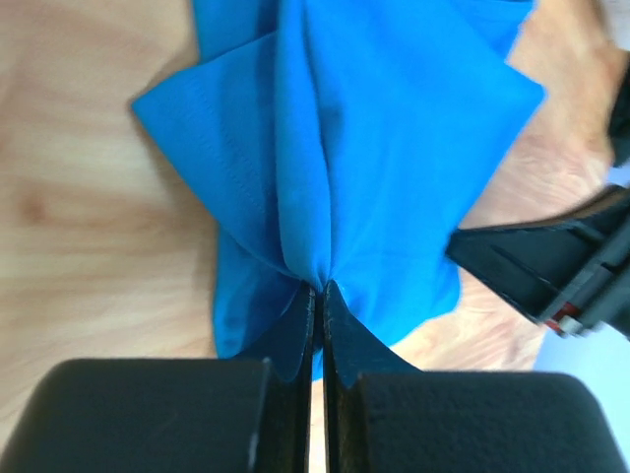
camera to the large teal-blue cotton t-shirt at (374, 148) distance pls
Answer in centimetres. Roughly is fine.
About 20 centimetres.
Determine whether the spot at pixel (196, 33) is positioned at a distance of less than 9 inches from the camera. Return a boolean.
True
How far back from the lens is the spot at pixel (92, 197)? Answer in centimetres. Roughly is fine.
About 13 centimetres.
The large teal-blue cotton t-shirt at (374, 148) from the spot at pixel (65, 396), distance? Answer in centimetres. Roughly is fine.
About 18 centimetres.
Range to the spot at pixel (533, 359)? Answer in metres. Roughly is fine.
About 0.69 metres.
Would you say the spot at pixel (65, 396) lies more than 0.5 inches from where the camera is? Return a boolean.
True
